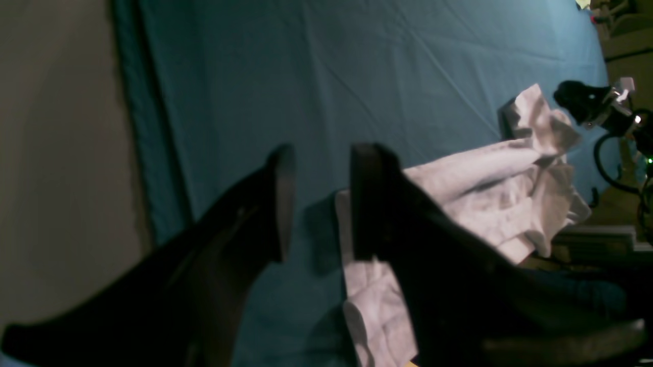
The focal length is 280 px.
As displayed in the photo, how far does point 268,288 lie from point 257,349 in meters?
0.054

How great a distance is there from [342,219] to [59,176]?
9.17 inches

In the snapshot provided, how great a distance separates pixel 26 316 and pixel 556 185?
0.800 m

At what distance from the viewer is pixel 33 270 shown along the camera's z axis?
174 millimetres

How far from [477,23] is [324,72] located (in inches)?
14.62

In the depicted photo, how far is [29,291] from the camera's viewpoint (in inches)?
6.77

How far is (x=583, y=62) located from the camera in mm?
847

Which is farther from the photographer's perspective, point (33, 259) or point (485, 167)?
point (485, 167)

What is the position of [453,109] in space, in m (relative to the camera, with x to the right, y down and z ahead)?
(0.193, -0.122, 0.441)

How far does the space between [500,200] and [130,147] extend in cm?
54.6

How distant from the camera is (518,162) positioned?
0.486 m

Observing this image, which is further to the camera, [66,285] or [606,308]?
[606,308]

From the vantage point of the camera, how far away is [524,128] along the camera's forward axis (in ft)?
1.741

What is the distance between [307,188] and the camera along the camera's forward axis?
288mm

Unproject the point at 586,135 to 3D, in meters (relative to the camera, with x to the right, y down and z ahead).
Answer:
(0.797, -0.160, 0.855)

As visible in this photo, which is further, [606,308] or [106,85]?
[606,308]

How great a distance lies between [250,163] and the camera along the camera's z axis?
25.6cm

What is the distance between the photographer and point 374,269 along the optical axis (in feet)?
1.039

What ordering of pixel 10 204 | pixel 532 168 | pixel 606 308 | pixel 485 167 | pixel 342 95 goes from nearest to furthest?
pixel 10 204, pixel 342 95, pixel 485 167, pixel 532 168, pixel 606 308

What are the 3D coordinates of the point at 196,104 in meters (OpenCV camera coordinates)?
(-0.115, -0.069, 0.235)

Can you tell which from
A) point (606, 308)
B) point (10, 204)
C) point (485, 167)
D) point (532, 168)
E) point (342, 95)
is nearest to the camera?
point (10, 204)

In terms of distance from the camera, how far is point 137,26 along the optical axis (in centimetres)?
21.5

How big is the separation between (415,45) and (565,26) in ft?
2.280
